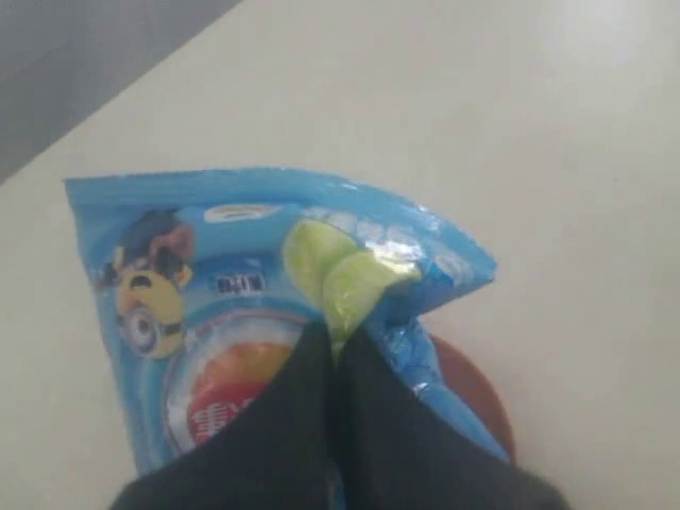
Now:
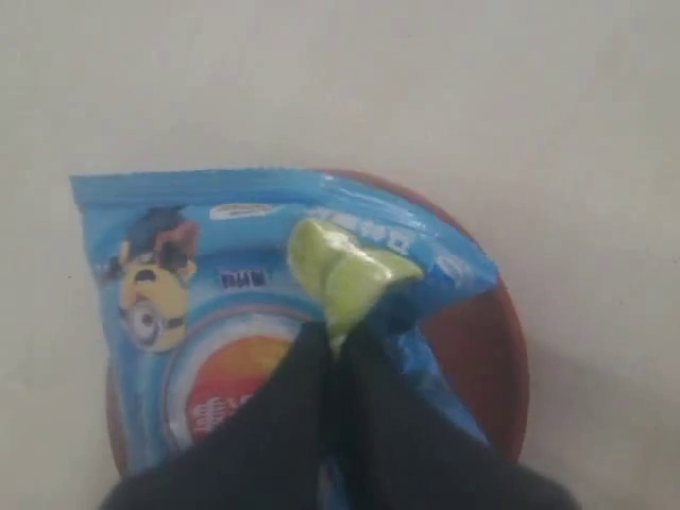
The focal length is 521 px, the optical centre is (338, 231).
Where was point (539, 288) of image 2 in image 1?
[530, 431]
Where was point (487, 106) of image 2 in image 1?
[512, 308]
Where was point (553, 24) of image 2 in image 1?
[557, 269]
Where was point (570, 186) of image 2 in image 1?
[556, 371]
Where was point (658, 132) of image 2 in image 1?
[612, 351]
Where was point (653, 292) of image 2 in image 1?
[598, 449]
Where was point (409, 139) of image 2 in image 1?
[461, 316]
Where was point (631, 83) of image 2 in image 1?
[600, 317]
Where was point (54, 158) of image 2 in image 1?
hidden
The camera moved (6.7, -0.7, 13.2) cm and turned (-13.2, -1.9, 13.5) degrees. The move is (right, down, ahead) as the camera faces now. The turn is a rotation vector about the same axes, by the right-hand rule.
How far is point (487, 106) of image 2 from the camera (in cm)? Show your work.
Match in image 1: (512, 308)
Lens distortion: small
Without the rotation = (512, 308) rotated by (13.2, 1.9, -13.5) degrees = (531, 143)
Disparity in x = 531 − 487 = 44 px
Pixels from centre = 531 − 338 = 193 px
Depth = (focal length × move right − pixels from centre × move ahead) ÷ disparity = (521 × 6.7 − 193 × 13.2) ÷ 44 = (3490.7 − 2547.6) ÷ 44 = 943.1 ÷ 44 = 21.4 cm
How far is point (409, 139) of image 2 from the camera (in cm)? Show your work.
Match in image 1: (461, 316)
Lens distortion: small
Without the rotation = (461, 316) rotated by (13.2, 1.9, -13.5) degrees = (481, 163)
Disparity in x = 481 − 409 = 72 px
Pixels from centre = 481 − 338 = 143 px
Depth = (focal length × move right − pixels from centre × move ahead) ÷ disparity = (521 × 6.7 − 143 × 13.2) ÷ 72 = (3490.7 − 1887.6) ÷ 72 = 1603.1 ÷ 72 = 22.3 cm
